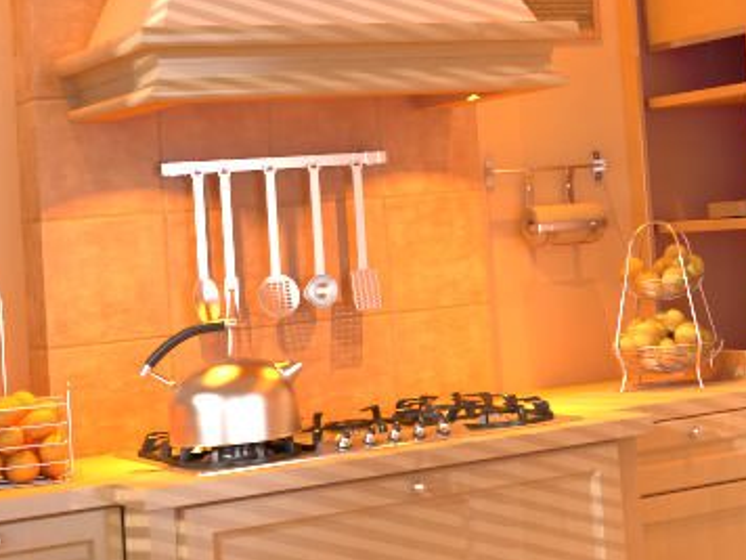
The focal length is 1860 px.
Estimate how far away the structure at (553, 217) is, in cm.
445.7
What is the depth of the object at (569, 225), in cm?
444.2
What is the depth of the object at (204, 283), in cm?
383.9
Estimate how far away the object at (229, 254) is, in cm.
387.9
